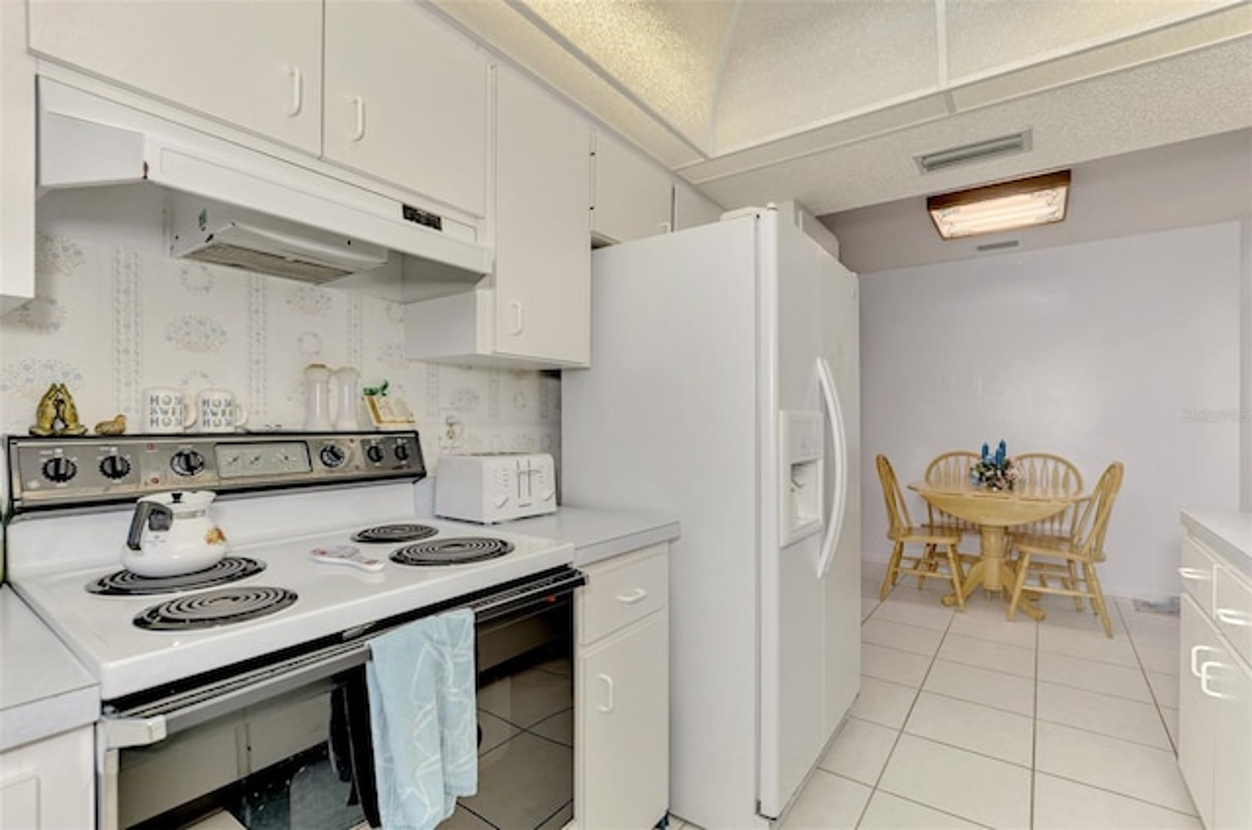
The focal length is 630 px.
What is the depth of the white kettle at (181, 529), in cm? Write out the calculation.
Edges: (123, 545), (227, 545)
True size ≈ 19.5 cm
Size in pixels = 227 − 123 = 104 px
Distance = focal length × true size ÷ size in pixels = 630 × 19.5 ÷ 104 = 118.1 cm
